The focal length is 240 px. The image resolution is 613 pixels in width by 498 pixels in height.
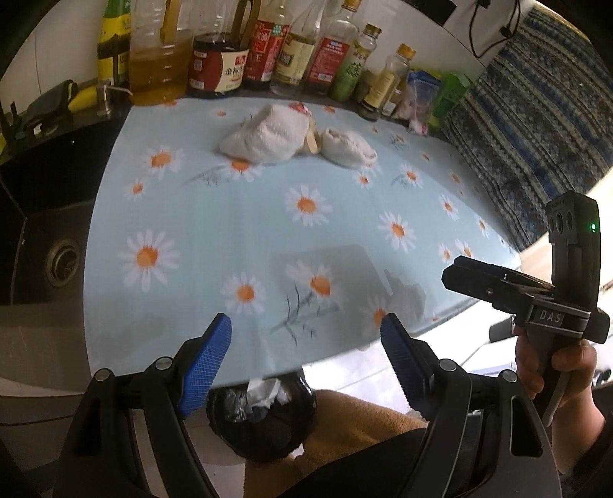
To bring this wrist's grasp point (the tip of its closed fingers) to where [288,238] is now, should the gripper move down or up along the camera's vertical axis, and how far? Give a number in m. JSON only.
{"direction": "up", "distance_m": 0.054}

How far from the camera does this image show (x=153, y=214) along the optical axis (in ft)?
0.68

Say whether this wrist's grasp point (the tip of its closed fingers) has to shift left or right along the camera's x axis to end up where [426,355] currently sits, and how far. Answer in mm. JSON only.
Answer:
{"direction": "right", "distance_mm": 47}

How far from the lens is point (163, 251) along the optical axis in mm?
196

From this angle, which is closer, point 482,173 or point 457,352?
point 482,173

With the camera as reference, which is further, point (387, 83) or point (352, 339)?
point (387, 83)

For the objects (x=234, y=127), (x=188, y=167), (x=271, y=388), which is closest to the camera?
(x=188, y=167)

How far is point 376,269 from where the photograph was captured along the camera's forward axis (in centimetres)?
26.8

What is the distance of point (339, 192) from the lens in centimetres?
30.4

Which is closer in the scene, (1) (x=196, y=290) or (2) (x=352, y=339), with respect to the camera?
(1) (x=196, y=290)

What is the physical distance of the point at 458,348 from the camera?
1329mm

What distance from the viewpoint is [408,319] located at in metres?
0.25

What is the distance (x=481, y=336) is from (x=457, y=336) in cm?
36.1

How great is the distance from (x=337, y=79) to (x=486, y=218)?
0.48 m

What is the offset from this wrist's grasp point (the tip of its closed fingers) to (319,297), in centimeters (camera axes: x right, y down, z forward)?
(1.2, 0.6, 9.9)

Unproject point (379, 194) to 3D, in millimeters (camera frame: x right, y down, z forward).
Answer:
(107, -92, 334)

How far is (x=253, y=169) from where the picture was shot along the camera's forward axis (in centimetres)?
27.5

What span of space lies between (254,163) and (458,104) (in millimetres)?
754

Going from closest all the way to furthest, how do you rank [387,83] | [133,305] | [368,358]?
1. [133,305]
2. [387,83]
3. [368,358]

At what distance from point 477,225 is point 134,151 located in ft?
2.10

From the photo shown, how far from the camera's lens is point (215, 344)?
0.10 meters

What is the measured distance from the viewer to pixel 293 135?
0.24 m

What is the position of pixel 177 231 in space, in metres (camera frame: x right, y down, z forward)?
(-0.129, -0.024, 0.209)

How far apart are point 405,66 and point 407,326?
46.8 centimetres

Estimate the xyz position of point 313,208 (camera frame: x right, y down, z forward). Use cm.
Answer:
(0.7, -5.6, 27.7)

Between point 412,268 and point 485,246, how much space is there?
0.27m

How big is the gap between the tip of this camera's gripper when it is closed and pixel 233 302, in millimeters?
96
